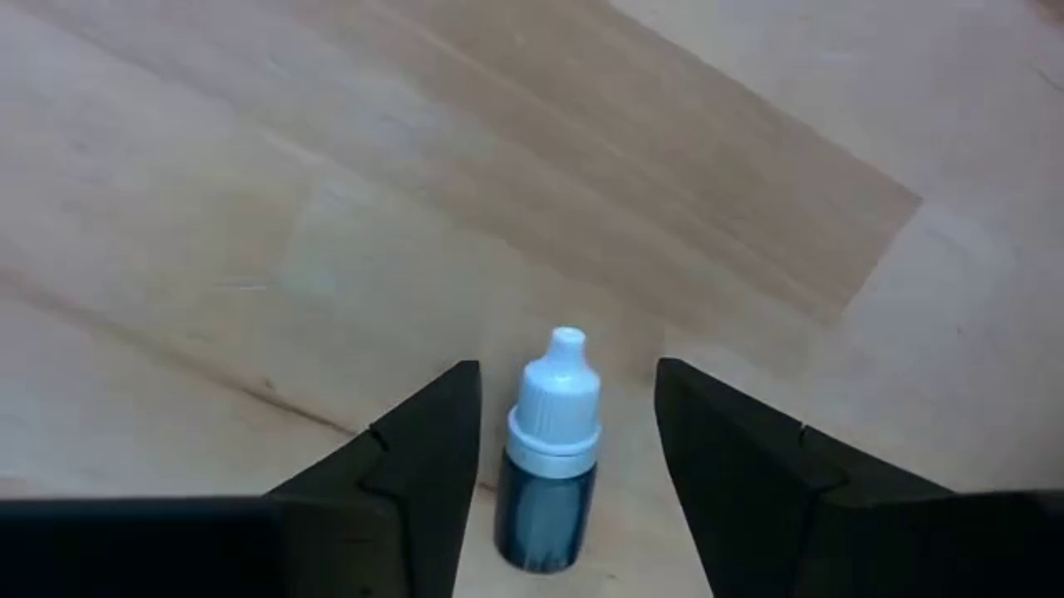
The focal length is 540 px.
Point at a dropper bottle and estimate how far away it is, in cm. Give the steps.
Position in the image: (552, 442)
Opposite edges: (507, 443), (596, 456)
Size in the image = sqrt((596 - 507)**2 + (456 - 443)**2) = 90 px
True size ~ 1.7 cm
Distance from the camera = focal length * true size / size in the image = 540 * 1.7 / 90 = 10.2 cm
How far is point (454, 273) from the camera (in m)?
0.103
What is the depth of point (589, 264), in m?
0.103
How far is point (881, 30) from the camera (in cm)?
9.1
